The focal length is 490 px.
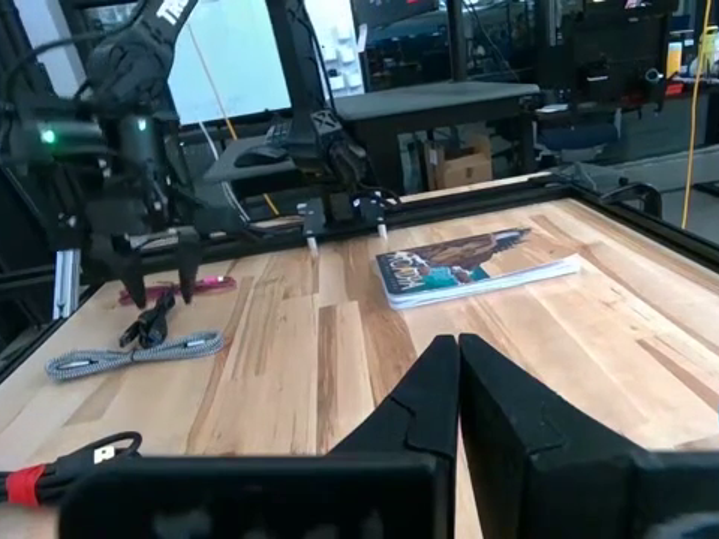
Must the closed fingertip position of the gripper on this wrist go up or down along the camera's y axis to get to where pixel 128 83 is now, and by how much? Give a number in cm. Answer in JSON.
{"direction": "up", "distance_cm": 19.8}

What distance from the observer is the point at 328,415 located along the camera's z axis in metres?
0.374

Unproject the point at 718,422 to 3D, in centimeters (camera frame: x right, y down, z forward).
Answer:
(23.1, 9.9, 28.7)

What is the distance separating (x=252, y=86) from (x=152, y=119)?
8.713 ft

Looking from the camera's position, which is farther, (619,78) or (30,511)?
(619,78)

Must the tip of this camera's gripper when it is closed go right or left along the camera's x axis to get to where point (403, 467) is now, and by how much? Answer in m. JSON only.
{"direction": "left", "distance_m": 0.020}

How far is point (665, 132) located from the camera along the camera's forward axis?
3.352m

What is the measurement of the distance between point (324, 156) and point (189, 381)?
1.198 ft

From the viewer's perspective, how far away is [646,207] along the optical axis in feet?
2.038

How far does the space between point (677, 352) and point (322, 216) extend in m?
0.529

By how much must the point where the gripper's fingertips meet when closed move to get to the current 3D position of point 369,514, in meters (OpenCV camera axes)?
(-0.022, 0.000, -0.071)

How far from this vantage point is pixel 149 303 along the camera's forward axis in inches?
24.92

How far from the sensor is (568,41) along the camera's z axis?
6.863 feet

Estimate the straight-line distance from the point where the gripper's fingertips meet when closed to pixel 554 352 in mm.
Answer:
317

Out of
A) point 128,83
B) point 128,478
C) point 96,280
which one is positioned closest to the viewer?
point 128,478

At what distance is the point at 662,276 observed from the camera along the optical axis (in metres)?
0.464

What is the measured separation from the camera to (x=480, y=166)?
2952 millimetres

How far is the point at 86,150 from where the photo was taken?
0.484 metres

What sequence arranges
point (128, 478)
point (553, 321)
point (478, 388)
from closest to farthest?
point (128, 478), point (478, 388), point (553, 321)

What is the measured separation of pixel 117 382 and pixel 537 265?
43.3 cm

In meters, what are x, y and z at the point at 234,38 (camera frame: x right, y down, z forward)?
(-0.702, -1.317, 2.853)

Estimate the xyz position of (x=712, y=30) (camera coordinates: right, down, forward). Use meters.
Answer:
(1.907, -1.299, 2.414)

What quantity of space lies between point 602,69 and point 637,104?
0.246 meters

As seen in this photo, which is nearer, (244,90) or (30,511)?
(30,511)

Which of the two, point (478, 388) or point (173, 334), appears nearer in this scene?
point (478, 388)

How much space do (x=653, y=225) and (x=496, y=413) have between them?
1.982 ft

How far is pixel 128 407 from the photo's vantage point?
0.435 metres
